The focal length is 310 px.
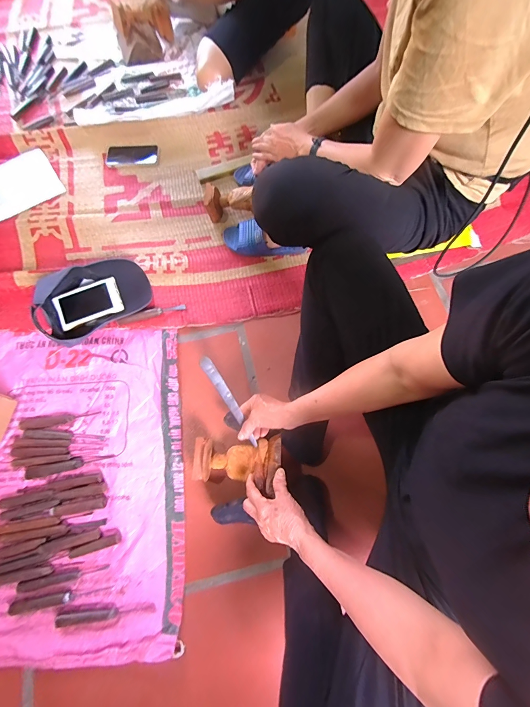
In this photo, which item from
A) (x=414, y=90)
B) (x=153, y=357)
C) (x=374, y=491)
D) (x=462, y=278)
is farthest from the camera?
(x=153, y=357)

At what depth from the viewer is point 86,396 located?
705 millimetres

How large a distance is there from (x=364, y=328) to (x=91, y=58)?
1.333 metres

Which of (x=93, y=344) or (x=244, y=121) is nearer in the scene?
(x=93, y=344)

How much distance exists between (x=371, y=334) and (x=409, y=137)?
12.23 inches

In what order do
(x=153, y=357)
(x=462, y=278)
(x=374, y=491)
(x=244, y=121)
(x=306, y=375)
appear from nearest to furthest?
(x=462, y=278) → (x=306, y=375) → (x=374, y=491) → (x=153, y=357) → (x=244, y=121)

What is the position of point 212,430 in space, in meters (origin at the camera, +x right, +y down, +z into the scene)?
(-0.117, 0.173, 0.689)

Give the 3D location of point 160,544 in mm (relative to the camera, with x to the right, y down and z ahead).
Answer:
(-207, 379, 611)

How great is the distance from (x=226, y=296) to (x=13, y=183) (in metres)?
0.721

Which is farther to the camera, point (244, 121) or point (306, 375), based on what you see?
point (244, 121)

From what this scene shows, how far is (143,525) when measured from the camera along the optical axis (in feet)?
2.024

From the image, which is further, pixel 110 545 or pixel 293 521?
pixel 110 545

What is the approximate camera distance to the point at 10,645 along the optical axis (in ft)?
1.803

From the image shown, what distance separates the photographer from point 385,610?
36.4cm

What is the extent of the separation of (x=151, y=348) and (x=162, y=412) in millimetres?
163

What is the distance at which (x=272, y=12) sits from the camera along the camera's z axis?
3.073ft

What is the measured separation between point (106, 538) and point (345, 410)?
21.05 inches

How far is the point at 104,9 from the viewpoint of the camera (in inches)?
44.22

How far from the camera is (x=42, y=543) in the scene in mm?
605

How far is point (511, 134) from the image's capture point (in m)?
0.458

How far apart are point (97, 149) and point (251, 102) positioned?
0.510m

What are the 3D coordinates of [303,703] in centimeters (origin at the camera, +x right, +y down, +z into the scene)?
(4.7, 43.0, 37.9)

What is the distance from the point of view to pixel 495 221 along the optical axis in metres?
0.834
